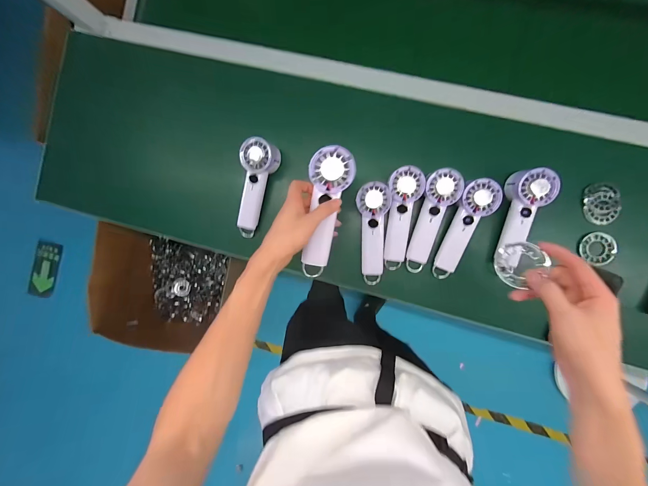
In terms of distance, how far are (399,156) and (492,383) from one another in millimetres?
574

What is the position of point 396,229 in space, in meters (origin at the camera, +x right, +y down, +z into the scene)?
(0.139, -0.026, 0.562)

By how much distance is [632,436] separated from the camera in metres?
0.269

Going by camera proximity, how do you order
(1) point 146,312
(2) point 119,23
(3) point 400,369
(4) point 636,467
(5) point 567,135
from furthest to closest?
(1) point 146,312 → (2) point 119,23 → (5) point 567,135 → (3) point 400,369 → (4) point 636,467

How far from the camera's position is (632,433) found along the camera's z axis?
0.882 feet

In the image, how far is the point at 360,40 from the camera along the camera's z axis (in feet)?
2.418

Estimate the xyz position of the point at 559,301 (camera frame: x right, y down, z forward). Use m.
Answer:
(0.253, 0.063, 0.312)

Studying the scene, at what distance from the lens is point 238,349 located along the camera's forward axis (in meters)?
0.359

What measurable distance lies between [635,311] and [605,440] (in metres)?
0.425

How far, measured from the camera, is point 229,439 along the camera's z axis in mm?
604

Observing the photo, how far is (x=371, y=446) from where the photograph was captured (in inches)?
11.59

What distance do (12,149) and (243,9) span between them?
152.9 cm

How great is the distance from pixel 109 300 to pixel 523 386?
4.080 feet

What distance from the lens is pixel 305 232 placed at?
15.36 inches

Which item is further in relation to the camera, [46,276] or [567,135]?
[46,276]

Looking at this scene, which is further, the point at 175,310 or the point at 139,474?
the point at 175,310

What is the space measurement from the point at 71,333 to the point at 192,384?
2.360 metres

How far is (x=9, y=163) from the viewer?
4.873 feet

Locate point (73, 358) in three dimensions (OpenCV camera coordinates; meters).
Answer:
(-1.783, 0.825, 2.140)

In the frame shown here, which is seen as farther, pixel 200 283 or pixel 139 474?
pixel 200 283

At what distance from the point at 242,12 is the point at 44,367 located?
2593 millimetres

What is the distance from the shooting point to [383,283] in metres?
0.770

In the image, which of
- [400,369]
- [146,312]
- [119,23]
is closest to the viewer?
[400,369]
